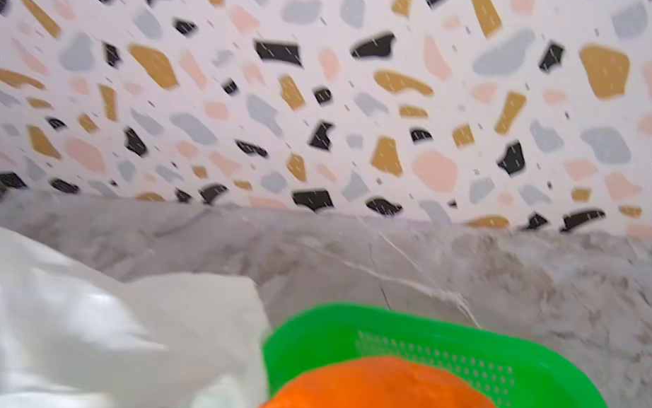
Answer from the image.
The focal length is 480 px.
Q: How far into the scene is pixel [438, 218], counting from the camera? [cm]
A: 62.5
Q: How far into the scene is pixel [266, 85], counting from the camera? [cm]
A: 57.9
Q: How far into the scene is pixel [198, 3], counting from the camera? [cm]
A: 54.2
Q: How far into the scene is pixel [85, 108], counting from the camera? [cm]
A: 67.2
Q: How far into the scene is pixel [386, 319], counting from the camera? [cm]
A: 38.8
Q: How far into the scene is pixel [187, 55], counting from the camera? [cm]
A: 58.4
